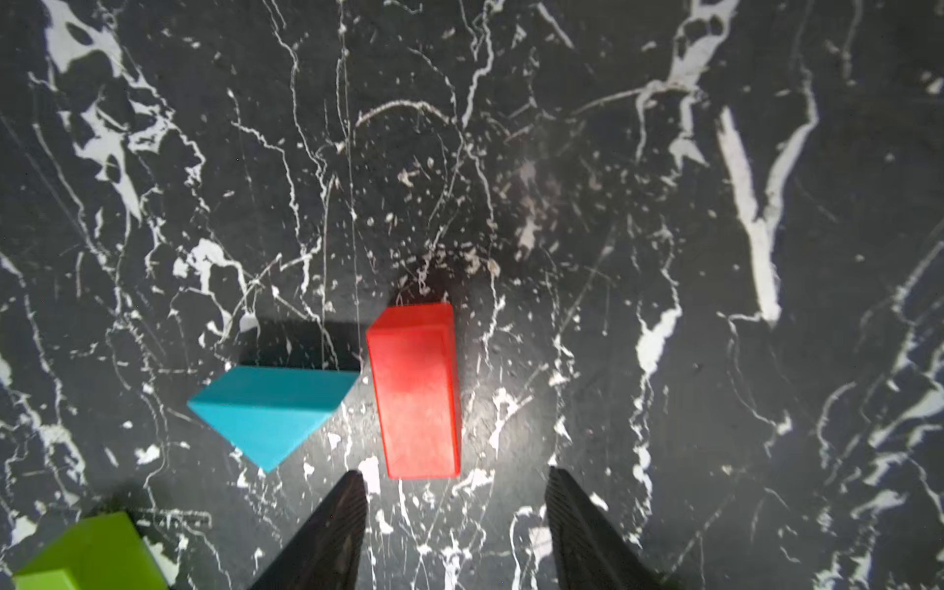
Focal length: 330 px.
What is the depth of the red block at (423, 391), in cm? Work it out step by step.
Actual size ~ 3.0 cm
Edges: (375, 395), (458, 389)
Size in pixels = sqrt((458 - 375)**2 + (395 - 389)**2) = 83 px
Distance = focal length * actual size / size in pixels = 330 * 3.0 / 83 = 11.9 cm
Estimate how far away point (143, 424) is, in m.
0.16
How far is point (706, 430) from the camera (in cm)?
15.0
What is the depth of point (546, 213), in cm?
13.0
